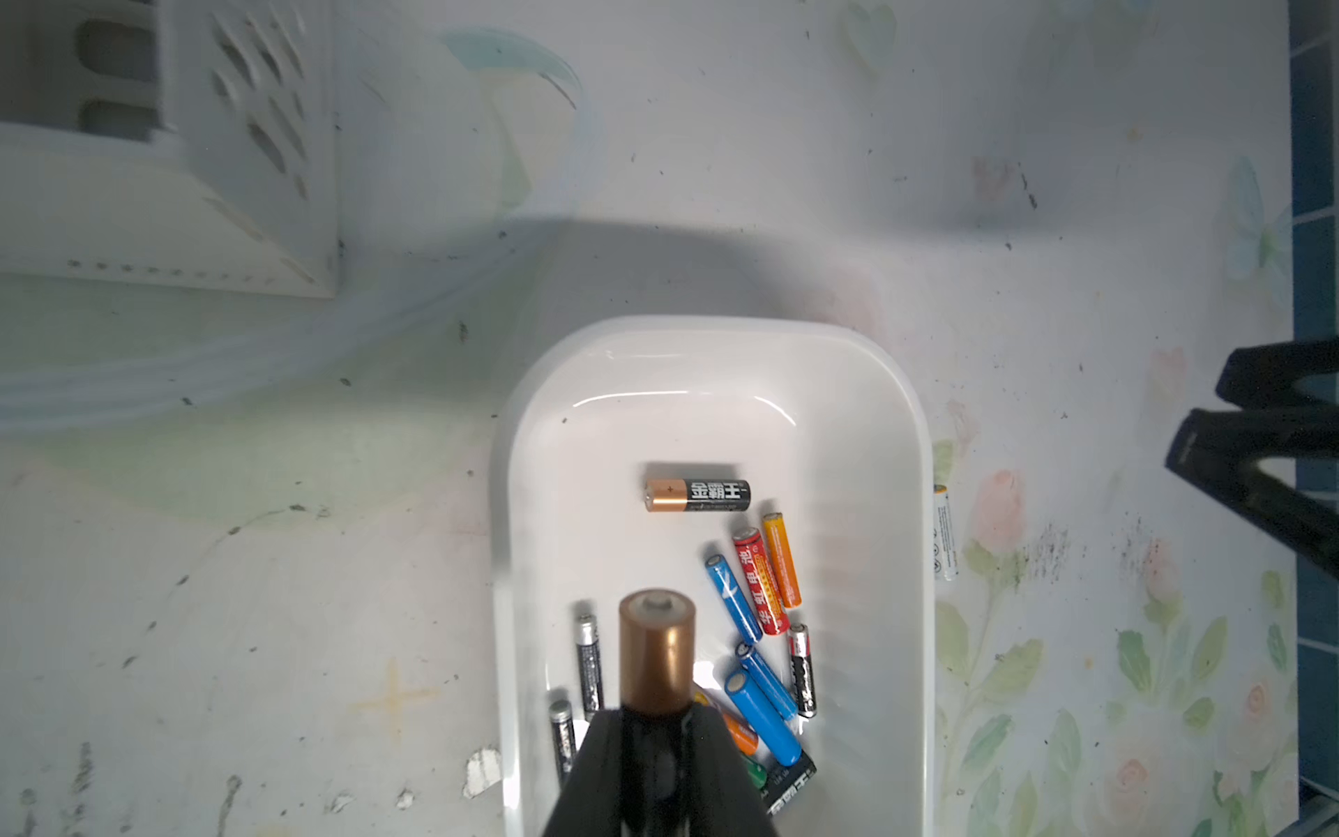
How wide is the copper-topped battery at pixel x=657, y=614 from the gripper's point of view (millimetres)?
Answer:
roughly 13 millimeters
